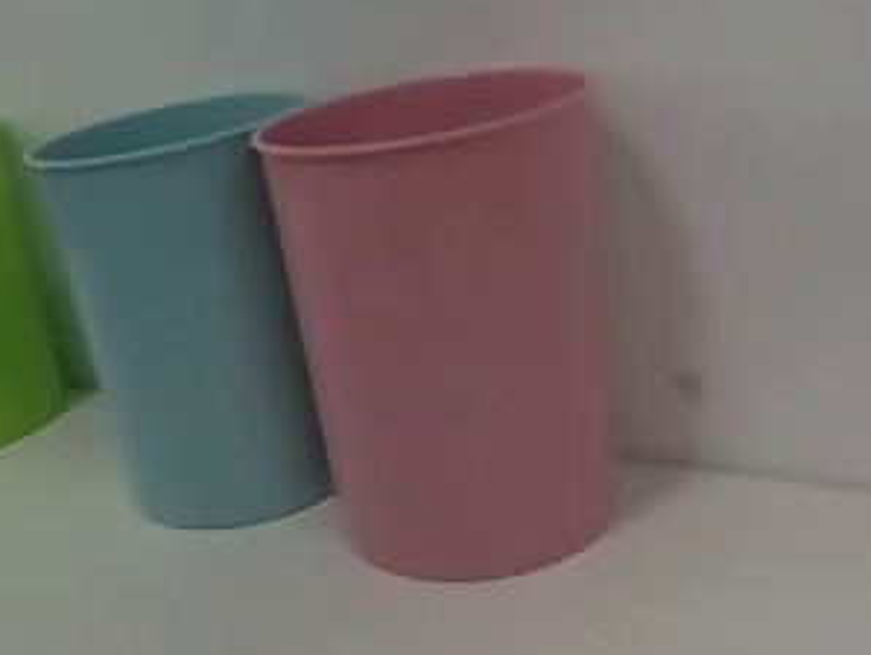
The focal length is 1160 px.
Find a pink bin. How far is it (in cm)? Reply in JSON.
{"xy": [448, 282], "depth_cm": 48.1}
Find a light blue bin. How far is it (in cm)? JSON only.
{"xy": [173, 264], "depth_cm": 56.6}
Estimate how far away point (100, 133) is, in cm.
67.8
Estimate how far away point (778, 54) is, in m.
0.483
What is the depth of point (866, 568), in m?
0.504
